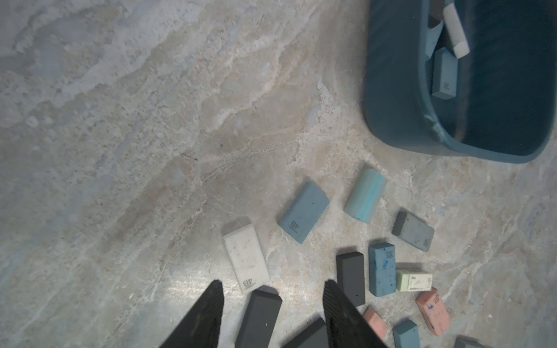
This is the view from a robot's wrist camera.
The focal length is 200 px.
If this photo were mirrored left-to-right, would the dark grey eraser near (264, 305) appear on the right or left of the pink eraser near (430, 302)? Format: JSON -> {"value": "right"}
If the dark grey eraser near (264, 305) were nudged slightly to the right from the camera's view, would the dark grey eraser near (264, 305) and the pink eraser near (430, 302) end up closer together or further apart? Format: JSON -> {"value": "closer together"}
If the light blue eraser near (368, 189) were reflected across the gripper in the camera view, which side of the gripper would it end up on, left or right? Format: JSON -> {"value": "left"}
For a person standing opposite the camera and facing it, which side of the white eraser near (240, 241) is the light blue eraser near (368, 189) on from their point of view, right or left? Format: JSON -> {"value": "left"}
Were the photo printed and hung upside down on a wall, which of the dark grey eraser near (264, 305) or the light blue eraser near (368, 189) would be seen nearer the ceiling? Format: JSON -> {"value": "the dark grey eraser"}
